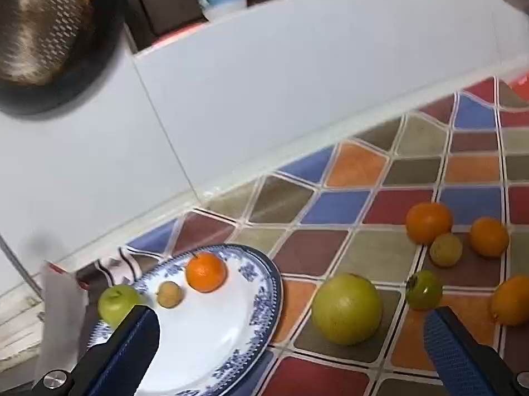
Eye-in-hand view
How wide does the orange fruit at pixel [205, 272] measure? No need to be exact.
4 cm
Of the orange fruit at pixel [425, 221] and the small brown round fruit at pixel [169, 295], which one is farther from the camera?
the small brown round fruit
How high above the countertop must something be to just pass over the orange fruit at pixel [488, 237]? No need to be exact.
3 cm
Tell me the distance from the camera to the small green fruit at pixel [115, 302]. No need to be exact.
30 cm
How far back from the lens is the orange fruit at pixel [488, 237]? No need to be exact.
24 cm
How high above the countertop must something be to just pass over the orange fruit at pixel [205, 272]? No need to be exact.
3 cm
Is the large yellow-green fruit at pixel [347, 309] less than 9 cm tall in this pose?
yes
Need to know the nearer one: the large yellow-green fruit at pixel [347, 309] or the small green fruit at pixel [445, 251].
the large yellow-green fruit
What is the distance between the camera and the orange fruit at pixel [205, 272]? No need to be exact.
32 cm
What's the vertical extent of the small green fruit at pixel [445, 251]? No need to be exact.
2 cm
